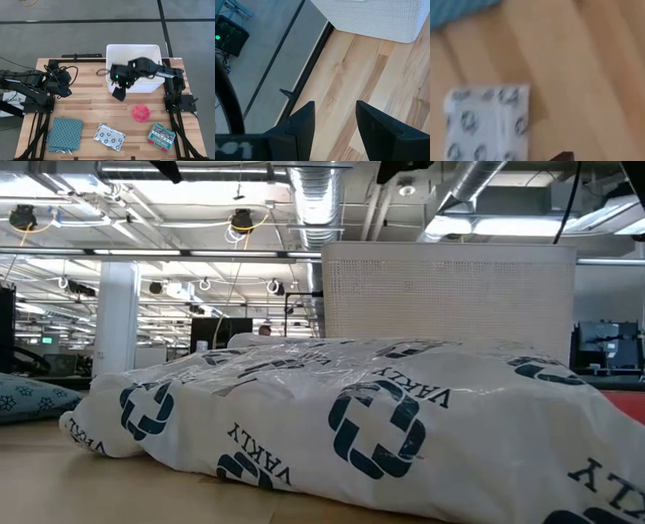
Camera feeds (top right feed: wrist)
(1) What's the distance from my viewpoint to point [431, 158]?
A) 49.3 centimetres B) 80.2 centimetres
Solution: A
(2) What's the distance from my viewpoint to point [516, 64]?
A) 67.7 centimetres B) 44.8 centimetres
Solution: B
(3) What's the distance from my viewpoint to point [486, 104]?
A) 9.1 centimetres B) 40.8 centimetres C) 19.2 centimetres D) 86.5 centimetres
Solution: B
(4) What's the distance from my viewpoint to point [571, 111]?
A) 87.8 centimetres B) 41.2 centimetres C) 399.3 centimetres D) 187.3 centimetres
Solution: B
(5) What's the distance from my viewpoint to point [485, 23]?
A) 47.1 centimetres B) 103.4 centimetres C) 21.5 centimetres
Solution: A
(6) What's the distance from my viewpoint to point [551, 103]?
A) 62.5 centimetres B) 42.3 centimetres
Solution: B
